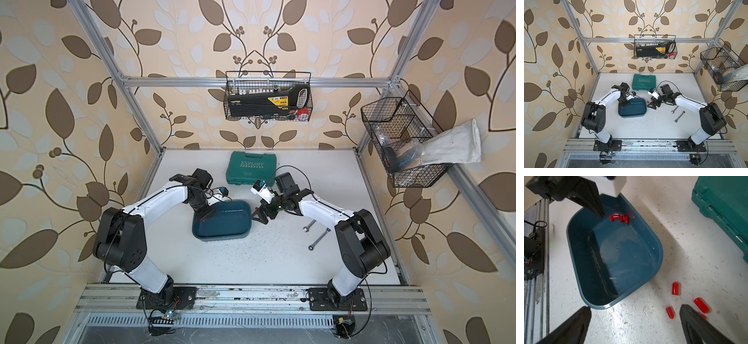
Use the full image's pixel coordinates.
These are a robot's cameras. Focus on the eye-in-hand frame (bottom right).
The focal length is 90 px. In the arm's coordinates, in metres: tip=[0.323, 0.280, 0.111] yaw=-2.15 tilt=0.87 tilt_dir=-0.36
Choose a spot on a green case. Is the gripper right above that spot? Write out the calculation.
Green case: at (732, 219)
Going straight down, the gripper lands at: (646, 305)
Offset right in the image: about 0.161 m
Offset up in the image: about 0.133 m
Image right, in the arm's axes = (cos(yaw), sin(yaw)) = (cos(-2.15), sin(-2.15)) = (-0.547, -0.837)
Image up, in the arm's axes = (-sin(yaw), cos(yaw)) = (0.837, -0.547)
Move = offset right * image right + offset up * image up = 0.161 * (-0.547, -0.837) + 0.133 * (0.837, -0.547) = (0.023, -0.208) m
Goal = tip + move = (0.323, 0.280) + (0.023, -0.208) = (0.346, 0.072) m
Distance to move = sqrt(0.023^2 + (-0.208)^2) = 0.209 m
Lined up (within 0.02 m)? 0.209 >= 0.02, so no
